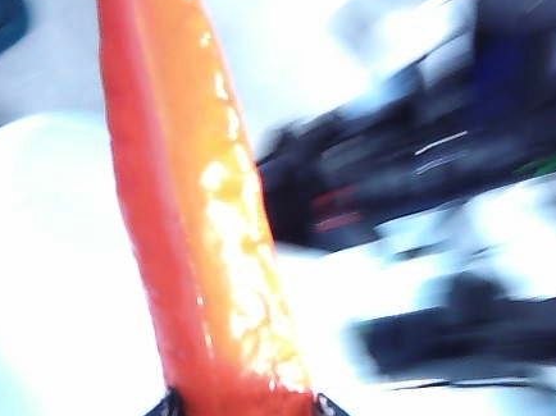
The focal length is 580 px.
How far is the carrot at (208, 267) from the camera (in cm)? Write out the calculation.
Actual size ≈ 2.9 cm
Opposite edges: (144, 282), (274, 252)
Size in the image = sqrt((274 - 144)^2 + (282 - 252)^2) = 133 px
Depth = focal length * actual size / size in the image = 580 * 2.9 / 133 = 12.6 cm
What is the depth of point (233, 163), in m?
0.125
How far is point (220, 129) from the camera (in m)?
0.123
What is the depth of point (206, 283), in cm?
12.2
